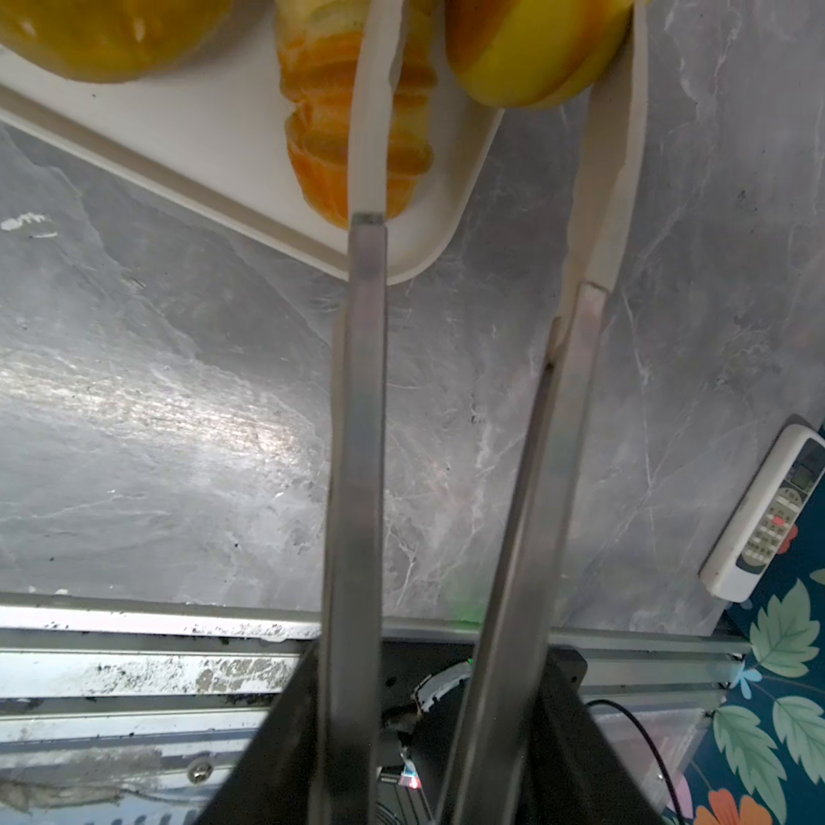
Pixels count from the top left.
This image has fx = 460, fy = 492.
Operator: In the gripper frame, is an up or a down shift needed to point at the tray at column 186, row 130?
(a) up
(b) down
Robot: (a) up
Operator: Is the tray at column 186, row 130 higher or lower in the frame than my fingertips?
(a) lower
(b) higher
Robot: (b) higher
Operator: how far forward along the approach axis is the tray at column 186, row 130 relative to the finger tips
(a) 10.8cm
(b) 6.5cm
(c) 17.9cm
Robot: (a) 10.8cm
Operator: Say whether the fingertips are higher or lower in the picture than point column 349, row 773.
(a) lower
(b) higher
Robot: (b) higher
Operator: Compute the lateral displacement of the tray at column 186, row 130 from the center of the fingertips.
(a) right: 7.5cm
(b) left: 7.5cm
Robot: (b) left: 7.5cm
